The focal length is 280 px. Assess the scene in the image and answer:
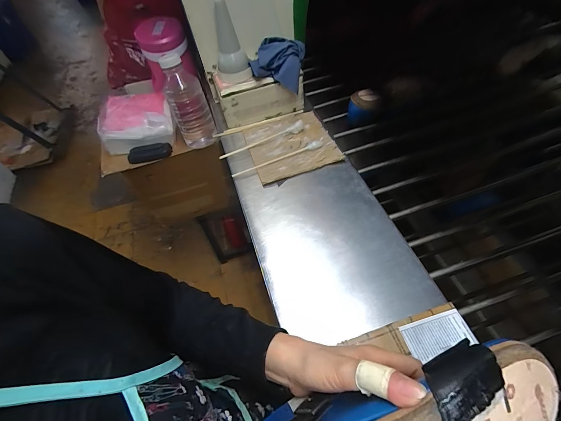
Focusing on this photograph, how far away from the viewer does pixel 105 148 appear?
757mm

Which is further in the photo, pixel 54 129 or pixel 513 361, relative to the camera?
pixel 54 129

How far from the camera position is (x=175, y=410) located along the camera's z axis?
0.195 meters

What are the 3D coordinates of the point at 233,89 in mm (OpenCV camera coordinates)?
(-103, -266, 625)

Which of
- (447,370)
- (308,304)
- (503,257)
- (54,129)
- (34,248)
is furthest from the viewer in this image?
(54,129)

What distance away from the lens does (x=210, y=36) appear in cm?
102.3

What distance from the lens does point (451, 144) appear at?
0.666 metres

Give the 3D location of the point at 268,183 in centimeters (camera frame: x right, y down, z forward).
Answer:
(-2.4, -5.3, 56.3)

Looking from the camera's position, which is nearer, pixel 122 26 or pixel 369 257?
pixel 369 257

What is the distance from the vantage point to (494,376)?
0.630 feet

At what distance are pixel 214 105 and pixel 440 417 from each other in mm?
769

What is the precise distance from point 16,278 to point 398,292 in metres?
0.418

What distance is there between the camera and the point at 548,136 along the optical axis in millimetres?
641

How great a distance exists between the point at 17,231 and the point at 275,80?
570mm

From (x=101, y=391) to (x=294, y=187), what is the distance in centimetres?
43.7

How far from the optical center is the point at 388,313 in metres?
0.398

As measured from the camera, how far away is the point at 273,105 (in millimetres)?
667

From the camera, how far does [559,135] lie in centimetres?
63.2

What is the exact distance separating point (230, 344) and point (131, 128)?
66.2 cm

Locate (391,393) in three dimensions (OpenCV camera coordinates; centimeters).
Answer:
(7.5, 12.4, 19.3)

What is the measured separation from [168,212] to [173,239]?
57.6 centimetres

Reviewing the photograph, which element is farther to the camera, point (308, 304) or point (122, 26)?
point (122, 26)

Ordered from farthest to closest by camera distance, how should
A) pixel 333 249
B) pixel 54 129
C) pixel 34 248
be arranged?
1. pixel 54 129
2. pixel 333 249
3. pixel 34 248
